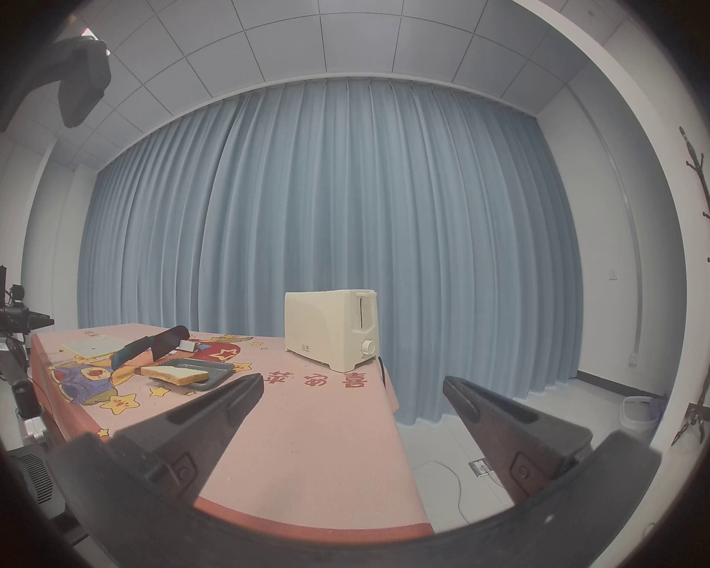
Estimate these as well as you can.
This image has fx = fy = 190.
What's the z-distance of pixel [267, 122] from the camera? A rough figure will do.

Approximately 124 centimetres.

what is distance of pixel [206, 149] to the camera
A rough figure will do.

I'd estimate 120 centimetres.

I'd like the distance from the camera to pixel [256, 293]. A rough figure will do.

Estimated at 113 centimetres.

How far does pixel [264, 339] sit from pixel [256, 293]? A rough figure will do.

It comes to 62 centimetres.

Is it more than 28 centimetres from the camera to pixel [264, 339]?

Yes

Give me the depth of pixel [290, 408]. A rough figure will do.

The camera is 23 centimetres from pixel [290, 408].

